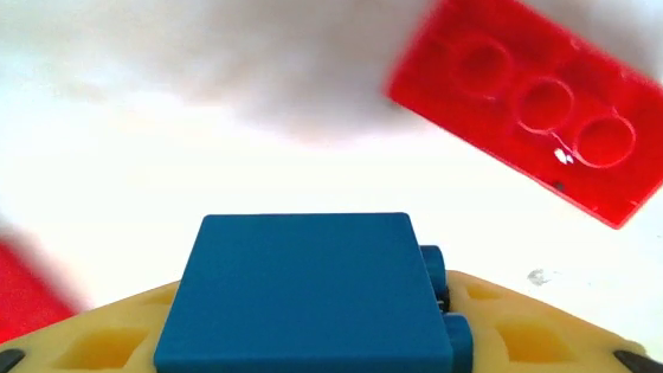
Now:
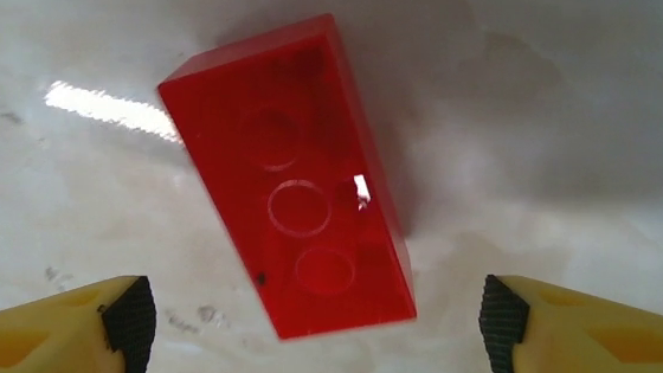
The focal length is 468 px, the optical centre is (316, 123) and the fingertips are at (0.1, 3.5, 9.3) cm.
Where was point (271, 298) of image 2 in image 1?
[578, 196]
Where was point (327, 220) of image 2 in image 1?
[572, 98]
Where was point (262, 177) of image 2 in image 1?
[497, 104]
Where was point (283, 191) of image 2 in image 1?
[521, 102]
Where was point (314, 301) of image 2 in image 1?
[617, 173]
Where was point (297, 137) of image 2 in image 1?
[503, 55]
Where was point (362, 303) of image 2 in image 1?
[661, 145]
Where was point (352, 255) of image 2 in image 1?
[616, 112]
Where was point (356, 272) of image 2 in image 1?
[633, 125]
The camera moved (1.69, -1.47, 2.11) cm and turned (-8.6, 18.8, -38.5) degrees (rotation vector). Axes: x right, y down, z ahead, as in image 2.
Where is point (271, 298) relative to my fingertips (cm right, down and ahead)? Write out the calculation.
Same point in image 1: (578, 196)
Lens distortion: small
Without the rotation = (578, 196) rotated by (8.6, -18.8, 38.5) degrees = (342, 208)
Shift in y = 208 - 298 = -90 px
Pixels from centre = 208 - 123 = 85 px
Depth = (focal length × move down - pixels from centre × move ahead) / shift = (468 × (-1.47) - 85 × 2.11) / (-90) = (-687.96 - 179.35) / (-90) = -867.31 / (-90) = 9.6 cm
Right of the camera = (x - centre x) × depth / focal length = (271 - 316) × 9.6 / 468 = -0.9 cm
Down from the camera = (y - centre y) × depth / focal length = (298 - 123) × 9.6 / 468 = 3.6 cm
From the fingertips = (right, down, depth) - fingertips = (-0.9, 3.6, 9.6) - (0.1, 3.5, 9.3) = (-1.0, 0.1, 0.3) cm
Would the fingertips close on that exact spot? yes
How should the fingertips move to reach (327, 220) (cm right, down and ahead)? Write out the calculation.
Same point in image 1: (572, 98)
Lens distortion: small
Without the rotation = (572, 98) rotated by (8.6, -18.8, 38.5) degrees = (393, 139)
Shift in y = 139 - 220 = -81 px
Pixels from centre = 139 - 123 = 16 px
Depth = (focal length × move down - pixels from centre × move ahead) / shift = (468 × (-1.47) - 16 × 2.11) / (-81) = (-687.96 - 33.76) / (-81) = -721.72 / (-81) = 8.9 cm
Right of the camera = (x - centre x) × depth / focal length = (327 - 316) × 8.9 / 468 = 0.2 cm
Down from the camera = (y - centre y) × depth / focal length = (220 - 123) × 8.9 / 468 = 1.8 cm
From the fingertips = (right, down, depth) - fingertips = (0.2, 1.8, 8.9) - (0.1, 3.5, 9.3) = (0.1, -1.7, -0.4) cm
Would the fingertips close on that exact spot? maybe
